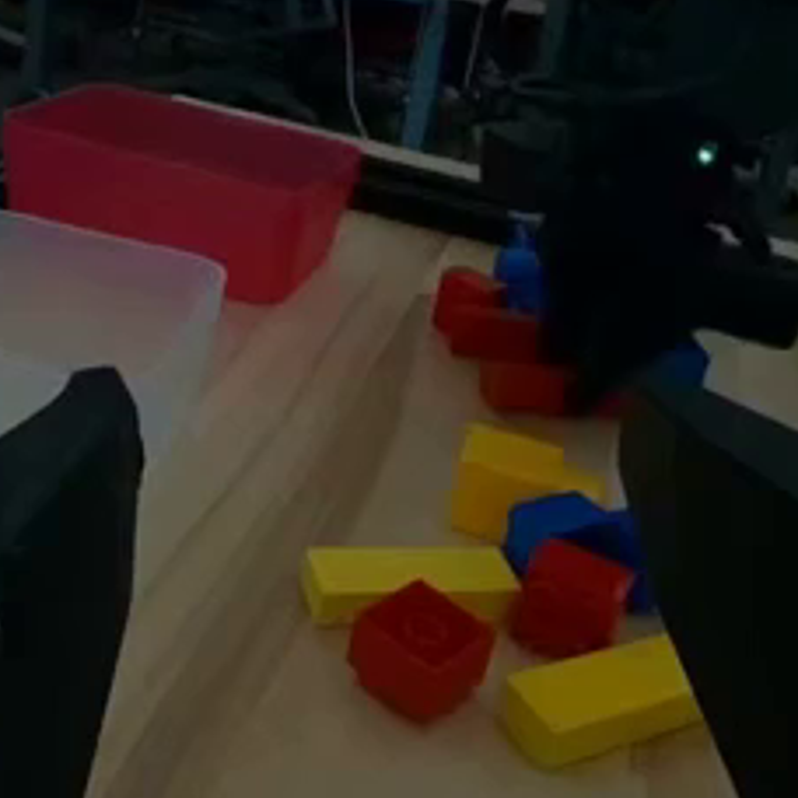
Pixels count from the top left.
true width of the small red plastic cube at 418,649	4.0 centimetres
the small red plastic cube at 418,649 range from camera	33.9 centimetres
